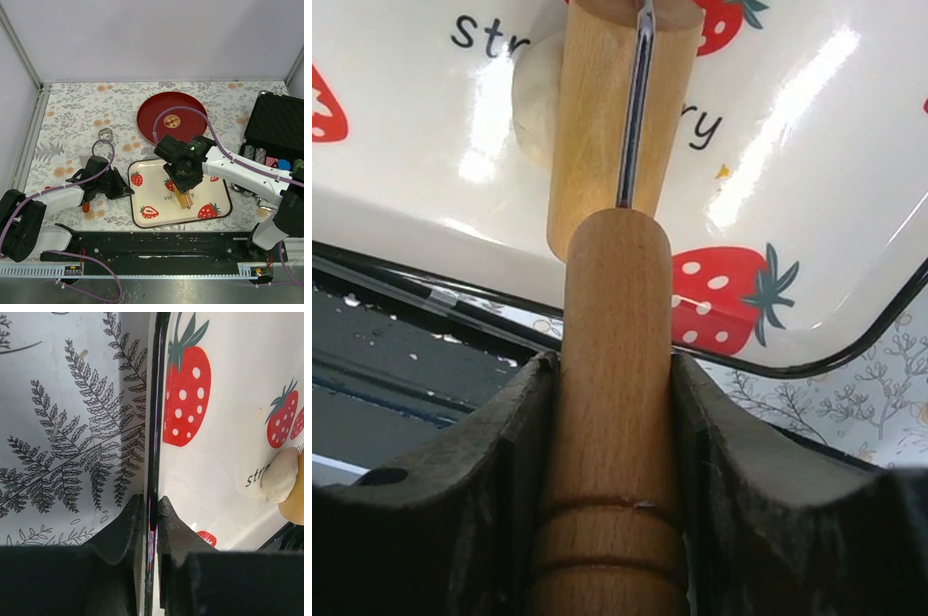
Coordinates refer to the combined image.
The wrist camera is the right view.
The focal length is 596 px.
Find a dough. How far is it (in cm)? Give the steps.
Pixel: (534, 93)
Edge pixels: (528, 155), (540, 40)
Size in pixels = √((540 − 528)² + (155 − 40)²) = 116 px
True size ≈ 4.1 cm
Depth = focal length × true size / size in pixels = 596 × 4.1 / 116 = 21.1 cm
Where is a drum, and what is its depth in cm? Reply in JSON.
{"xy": [620, 109], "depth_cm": 17.4}
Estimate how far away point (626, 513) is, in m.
0.107
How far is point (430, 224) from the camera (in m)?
0.259
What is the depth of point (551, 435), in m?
0.124
